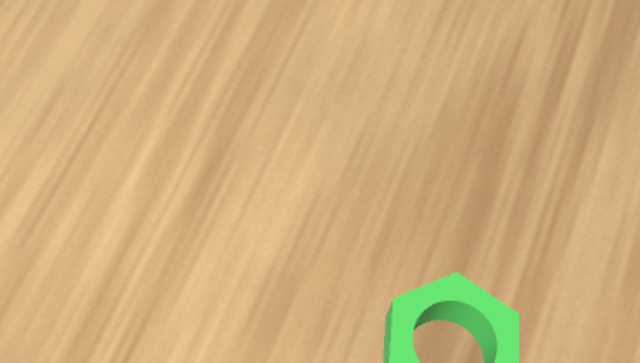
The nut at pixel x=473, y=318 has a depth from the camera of 16 centimeters.
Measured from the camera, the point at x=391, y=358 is 15 centimeters away.
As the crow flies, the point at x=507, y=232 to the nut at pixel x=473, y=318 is 2 centimeters.
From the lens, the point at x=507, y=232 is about 18 centimeters away.
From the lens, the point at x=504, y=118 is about 18 centimeters away.
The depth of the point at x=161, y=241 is 17 centimeters.
